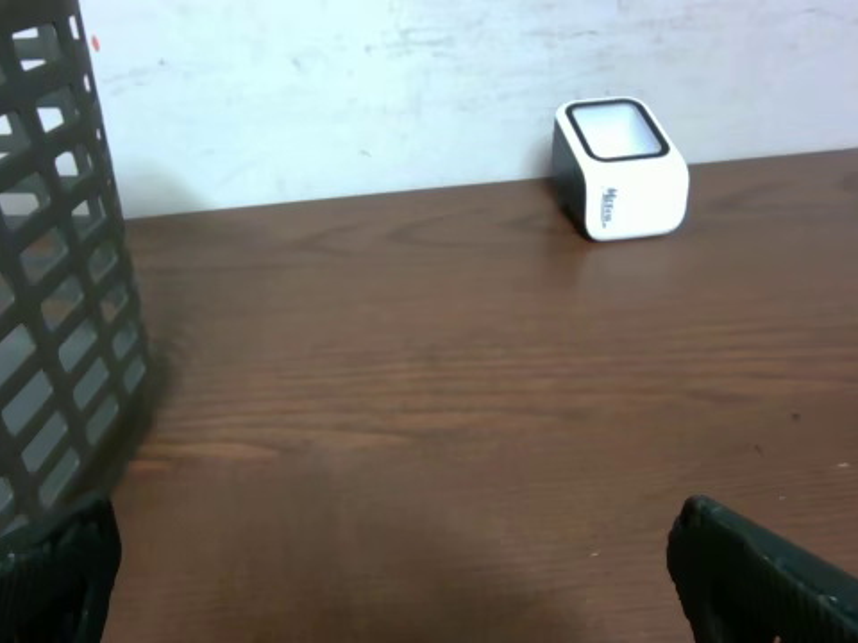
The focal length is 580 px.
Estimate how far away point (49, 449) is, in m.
0.24
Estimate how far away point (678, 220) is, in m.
0.48
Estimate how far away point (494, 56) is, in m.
0.54
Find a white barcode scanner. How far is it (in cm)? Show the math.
Location: (619, 161)
Edges: (555, 174), (683, 161)
Apparent size = √((683 - 555)² + (174 - 161)²) = 129 px
Real size ≈ 10.8 cm
Distance from the camera = focal length · real size / apparent size = 580 · 10.8 / 129 = 48.6 cm
